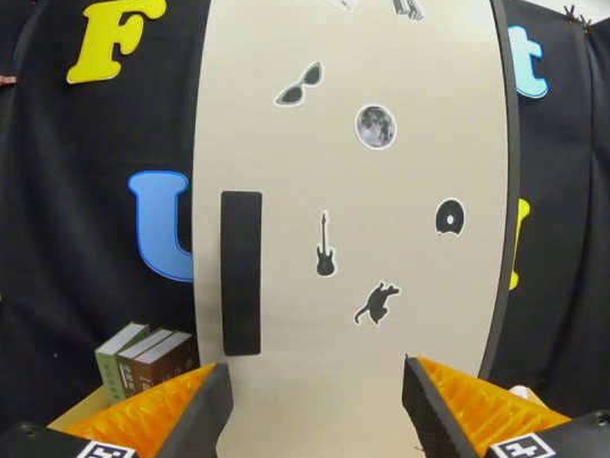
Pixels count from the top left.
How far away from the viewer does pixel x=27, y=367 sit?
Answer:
Approximately 31.2 in.
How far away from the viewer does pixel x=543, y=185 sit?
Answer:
Approximately 38.0 in.
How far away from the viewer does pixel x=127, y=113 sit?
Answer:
Approximately 32.0 in.
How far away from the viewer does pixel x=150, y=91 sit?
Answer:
Approximately 31.8 in.
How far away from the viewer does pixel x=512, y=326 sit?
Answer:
Approximately 40.1 in.
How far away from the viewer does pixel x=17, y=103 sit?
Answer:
Approximately 29.1 in.
